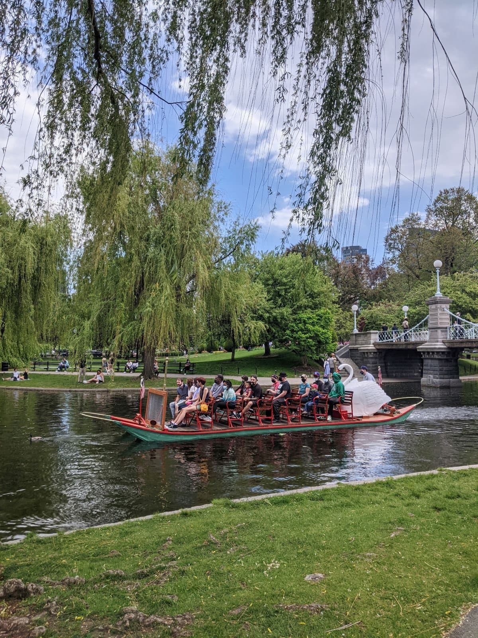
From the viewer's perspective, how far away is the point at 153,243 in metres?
23.5

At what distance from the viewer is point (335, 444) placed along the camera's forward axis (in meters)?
13.7

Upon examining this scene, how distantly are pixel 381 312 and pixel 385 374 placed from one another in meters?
8.85

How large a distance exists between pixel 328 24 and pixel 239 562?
4888mm

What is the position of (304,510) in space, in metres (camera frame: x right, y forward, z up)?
(0.94, 6.87, -2.74)

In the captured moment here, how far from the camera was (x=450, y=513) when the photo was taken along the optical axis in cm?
630

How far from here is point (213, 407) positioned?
1549 cm

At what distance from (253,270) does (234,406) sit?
62.6 ft

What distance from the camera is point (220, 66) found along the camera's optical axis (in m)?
3.97

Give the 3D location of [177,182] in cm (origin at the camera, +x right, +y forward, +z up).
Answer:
(-57, 443, 127)

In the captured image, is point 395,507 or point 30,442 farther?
point 30,442

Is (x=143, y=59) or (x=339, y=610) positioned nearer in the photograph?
(x=339, y=610)

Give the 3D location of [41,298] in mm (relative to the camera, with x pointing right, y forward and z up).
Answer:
(-6462, 15648, 672)

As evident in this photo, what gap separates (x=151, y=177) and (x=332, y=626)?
1482 centimetres

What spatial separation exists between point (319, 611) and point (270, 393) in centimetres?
1288

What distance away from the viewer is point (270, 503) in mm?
7449

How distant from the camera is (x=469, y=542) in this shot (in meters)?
5.21

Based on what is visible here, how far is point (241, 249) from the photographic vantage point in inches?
1174

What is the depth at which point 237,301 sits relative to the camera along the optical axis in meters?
29.6

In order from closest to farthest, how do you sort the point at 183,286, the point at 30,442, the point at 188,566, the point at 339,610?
the point at 339,610 → the point at 188,566 → the point at 30,442 → the point at 183,286

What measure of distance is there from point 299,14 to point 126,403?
825 inches

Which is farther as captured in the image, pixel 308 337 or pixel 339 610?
pixel 308 337

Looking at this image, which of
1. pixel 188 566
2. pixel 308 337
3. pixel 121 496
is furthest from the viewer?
pixel 308 337
